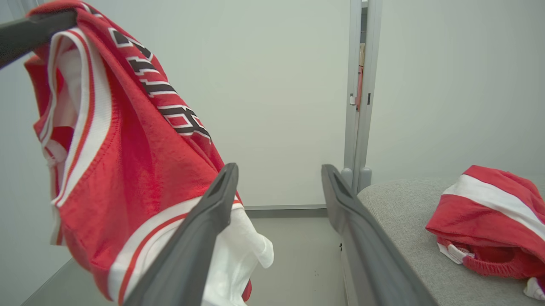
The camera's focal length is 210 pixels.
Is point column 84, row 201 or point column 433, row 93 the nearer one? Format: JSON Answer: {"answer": "point column 84, row 201"}
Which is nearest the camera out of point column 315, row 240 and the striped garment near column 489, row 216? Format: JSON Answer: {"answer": "striped garment near column 489, row 216"}
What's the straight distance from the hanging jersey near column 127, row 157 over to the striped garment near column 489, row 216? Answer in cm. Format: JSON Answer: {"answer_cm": 37.0}
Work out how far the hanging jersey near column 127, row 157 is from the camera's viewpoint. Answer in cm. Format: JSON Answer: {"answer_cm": 15.3}
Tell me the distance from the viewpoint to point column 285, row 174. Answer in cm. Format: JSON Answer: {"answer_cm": 78.8}
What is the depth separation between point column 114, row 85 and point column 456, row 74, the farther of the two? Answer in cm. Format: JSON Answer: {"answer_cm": 45.5}
